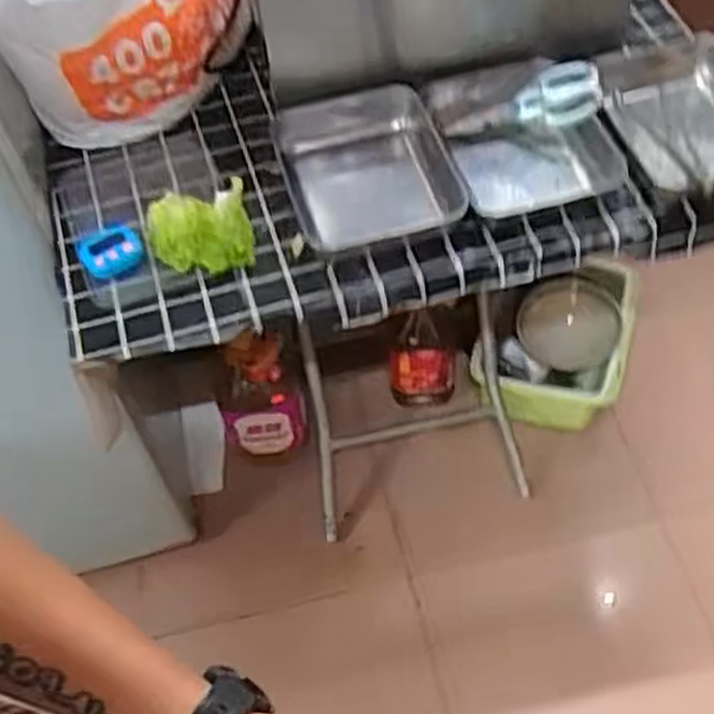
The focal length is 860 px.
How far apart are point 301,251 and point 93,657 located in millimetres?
716

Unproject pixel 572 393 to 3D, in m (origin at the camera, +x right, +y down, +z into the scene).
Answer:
(0.417, 0.076, 1.643)

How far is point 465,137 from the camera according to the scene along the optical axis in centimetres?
119.8

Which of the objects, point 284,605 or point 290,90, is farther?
point 284,605

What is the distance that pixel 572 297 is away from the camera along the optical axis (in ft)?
5.710

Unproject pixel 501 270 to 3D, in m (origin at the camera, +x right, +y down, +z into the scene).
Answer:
(0.176, -0.095, 1.056)

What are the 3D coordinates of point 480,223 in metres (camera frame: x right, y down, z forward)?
(0.150, -0.149, 1.065)

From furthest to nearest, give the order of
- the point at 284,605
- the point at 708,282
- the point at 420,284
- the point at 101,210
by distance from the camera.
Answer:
the point at 708,282
the point at 284,605
the point at 101,210
the point at 420,284

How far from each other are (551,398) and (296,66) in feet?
2.450

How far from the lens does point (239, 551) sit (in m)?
1.616

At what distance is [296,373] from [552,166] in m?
0.689

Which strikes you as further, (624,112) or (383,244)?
(624,112)

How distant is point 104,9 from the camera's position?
1.116 m

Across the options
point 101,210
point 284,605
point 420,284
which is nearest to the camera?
point 420,284

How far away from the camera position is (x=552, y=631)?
58.59 inches

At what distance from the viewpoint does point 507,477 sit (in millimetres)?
1613

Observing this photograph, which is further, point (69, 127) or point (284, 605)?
point (284, 605)

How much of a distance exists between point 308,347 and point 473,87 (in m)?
0.597

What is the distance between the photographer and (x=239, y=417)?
1623mm

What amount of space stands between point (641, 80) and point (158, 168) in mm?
653

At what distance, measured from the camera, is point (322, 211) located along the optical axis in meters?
1.184

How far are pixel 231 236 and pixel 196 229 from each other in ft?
0.138

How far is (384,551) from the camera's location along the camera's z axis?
1533mm
